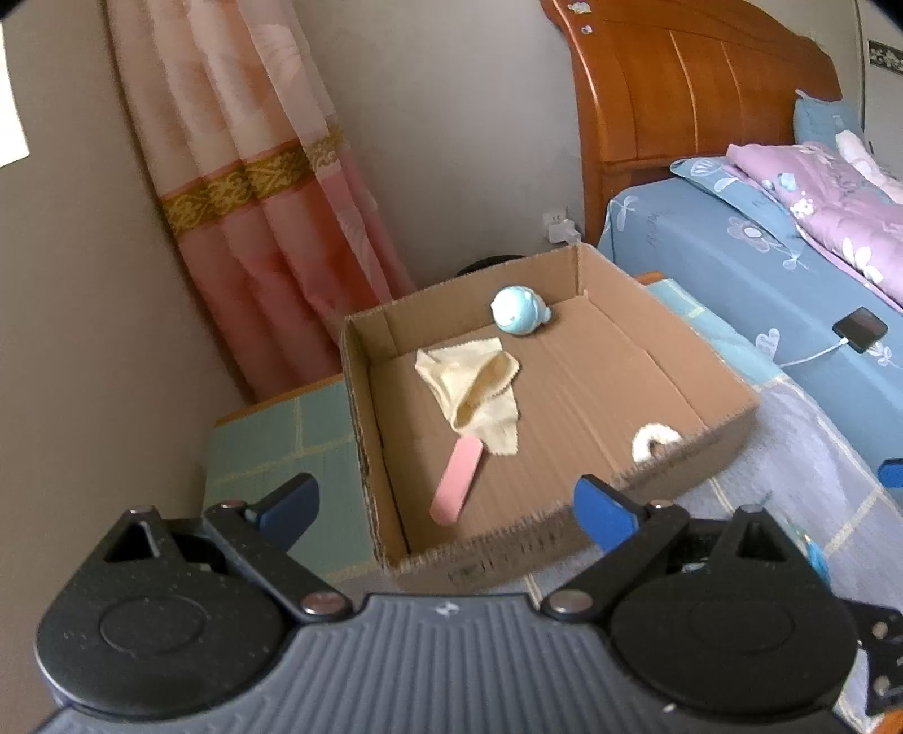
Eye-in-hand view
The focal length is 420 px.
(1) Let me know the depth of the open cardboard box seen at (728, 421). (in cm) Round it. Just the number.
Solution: 21
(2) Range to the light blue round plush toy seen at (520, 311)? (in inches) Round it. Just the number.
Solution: 15
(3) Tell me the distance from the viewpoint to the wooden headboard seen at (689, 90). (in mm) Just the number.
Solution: 833
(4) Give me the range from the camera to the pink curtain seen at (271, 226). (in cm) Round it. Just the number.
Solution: 56
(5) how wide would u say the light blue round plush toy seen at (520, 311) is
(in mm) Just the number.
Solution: 49
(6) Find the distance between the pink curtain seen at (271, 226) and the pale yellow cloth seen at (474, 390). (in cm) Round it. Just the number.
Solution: 43
